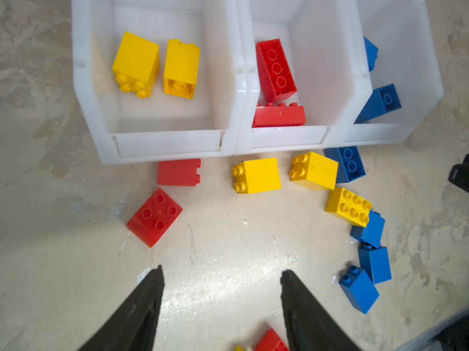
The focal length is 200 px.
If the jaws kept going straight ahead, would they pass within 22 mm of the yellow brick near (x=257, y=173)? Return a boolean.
False
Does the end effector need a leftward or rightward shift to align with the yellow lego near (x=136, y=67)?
Left.
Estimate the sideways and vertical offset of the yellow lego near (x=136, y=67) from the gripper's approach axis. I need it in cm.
Left 8.1 cm, up 8.6 cm.
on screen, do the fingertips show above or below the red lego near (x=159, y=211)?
Below.
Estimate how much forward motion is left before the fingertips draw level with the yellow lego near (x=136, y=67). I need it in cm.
Approx. 13.7 cm.
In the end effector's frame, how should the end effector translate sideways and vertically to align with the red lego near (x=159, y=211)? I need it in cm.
Left 6.1 cm, down 2.7 cm.
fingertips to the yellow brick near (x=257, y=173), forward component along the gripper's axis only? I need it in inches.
Approx. 4.5 in.
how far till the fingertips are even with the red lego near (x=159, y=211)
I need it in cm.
Approx. 8.6 cm.
